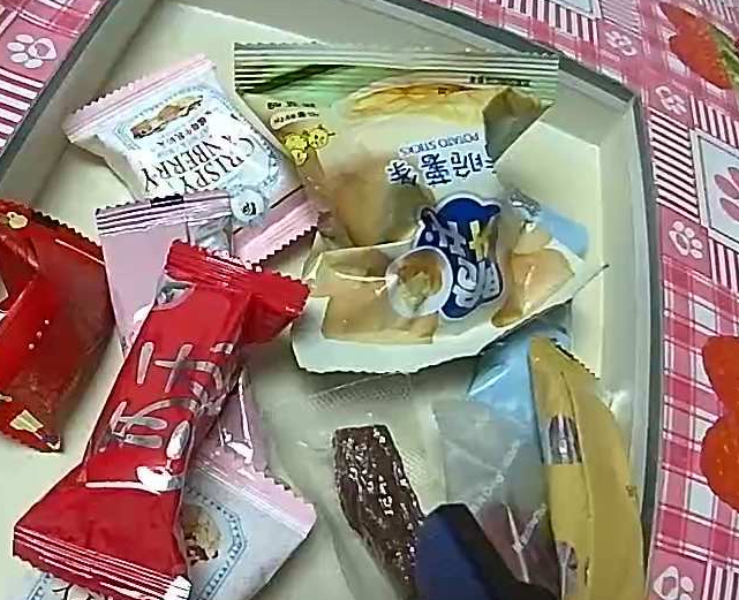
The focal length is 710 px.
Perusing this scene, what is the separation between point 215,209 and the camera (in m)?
0.20

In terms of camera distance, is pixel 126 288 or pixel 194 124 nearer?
pixel 126 288

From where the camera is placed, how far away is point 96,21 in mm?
215

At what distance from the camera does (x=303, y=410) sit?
200mm

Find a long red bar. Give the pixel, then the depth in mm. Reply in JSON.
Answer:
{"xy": [163, 433], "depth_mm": 144}

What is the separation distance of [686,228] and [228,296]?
0.726 ft

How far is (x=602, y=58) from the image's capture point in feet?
1.12

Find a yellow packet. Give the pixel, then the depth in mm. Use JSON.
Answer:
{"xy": [589, 479], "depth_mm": 177}

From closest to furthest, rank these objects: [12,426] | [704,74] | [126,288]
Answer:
[12,426], [126,288], [704,74]

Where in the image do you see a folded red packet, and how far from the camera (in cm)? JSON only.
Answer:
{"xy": [24, 341], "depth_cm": 15.8}

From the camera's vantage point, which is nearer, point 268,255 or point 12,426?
point 12,426

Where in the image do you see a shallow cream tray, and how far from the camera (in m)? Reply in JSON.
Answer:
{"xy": [24, 122], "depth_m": 0.186}

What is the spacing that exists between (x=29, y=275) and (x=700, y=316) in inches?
9.85

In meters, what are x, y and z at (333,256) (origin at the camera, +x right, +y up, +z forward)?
(-0.010, 0.012, 0.199)

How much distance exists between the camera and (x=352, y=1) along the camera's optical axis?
0.27 meters

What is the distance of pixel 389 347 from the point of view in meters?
0.20

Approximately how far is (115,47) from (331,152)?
0.11 metres

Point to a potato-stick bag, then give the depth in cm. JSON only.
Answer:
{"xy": [439, 226], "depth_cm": 19.3}

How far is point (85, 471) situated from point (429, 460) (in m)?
0.10

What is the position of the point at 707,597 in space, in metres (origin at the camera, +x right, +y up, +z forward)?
(0.126, -0.100, 0.216)

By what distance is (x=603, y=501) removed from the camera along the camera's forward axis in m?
0.17

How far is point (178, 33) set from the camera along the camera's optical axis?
26.6 centimetres
